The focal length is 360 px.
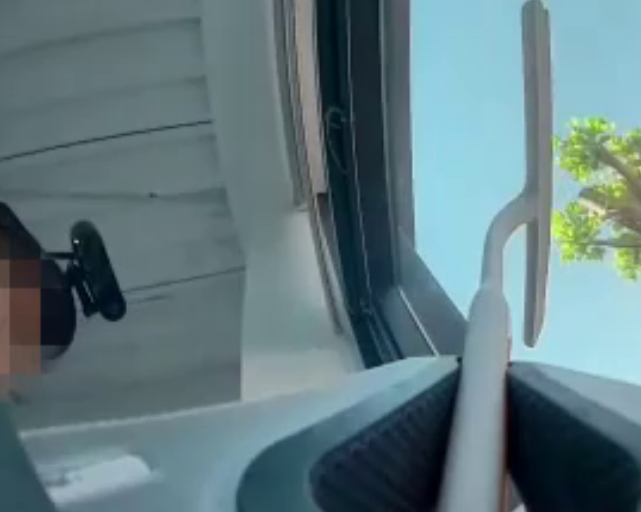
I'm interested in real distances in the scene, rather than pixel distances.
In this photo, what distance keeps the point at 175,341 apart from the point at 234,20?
1.544 metres

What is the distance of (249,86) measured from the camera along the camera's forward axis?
4.116 feet

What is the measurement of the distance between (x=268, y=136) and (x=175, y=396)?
162.5 centimetres

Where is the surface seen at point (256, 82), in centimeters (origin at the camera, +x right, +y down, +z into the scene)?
(-25.3, -57.6, 122.9)

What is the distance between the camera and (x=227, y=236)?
1.784 metres

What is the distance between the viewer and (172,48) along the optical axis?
1372 mm

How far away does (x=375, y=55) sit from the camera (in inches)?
20.87

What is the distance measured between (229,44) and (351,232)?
0.960 metres

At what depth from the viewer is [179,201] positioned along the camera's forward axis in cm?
168.1

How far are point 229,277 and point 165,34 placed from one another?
108.6cm

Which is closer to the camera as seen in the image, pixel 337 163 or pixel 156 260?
pixel 337 163

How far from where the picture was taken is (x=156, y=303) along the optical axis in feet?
6.265

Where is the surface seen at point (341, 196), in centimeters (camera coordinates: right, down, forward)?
(3.4, -10.2, 64.1)

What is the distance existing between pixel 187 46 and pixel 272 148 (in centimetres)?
57.4

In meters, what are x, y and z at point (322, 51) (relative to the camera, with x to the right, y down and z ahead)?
(-0.016, -0.312, 0.528)

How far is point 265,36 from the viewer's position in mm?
1125

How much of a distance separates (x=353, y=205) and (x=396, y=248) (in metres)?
0.165

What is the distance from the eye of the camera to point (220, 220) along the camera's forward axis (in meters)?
1.740

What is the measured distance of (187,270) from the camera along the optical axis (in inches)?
72.59
